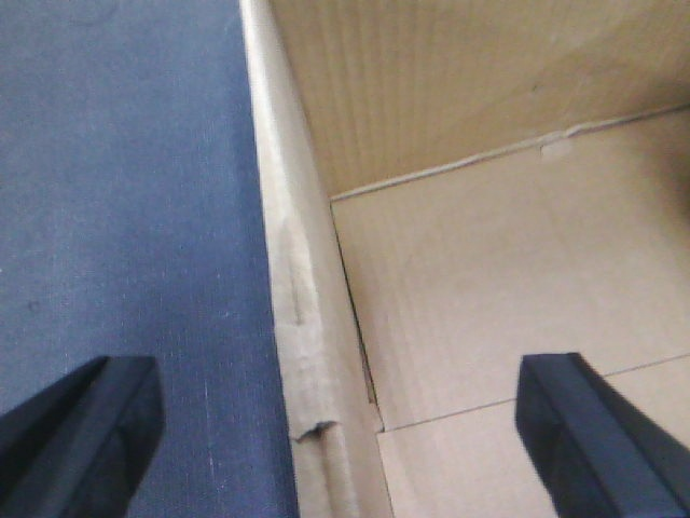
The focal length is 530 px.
### which one closer to camera, pixel [640, 107] or pixel [78, 173]?
It's pixel [640, 107].

### Tell me how far into the scene pixel [278, 186] sits, measured from the camera.
Close to 6.4 in.

### Which of pixel [533, 432] and pixel [107, 351] is the camera farther from?
Pixel [107, 351], I'd say.

### how far away is pixel [687, 198] from the camera in this shot
Depth: 12.6 in.

### Say how far pixel [597, 54] is from pixel [78, 173].
roughly 14.6 in

### Give me the depth of pixel [597, 54].
I'd say 11.1 in.

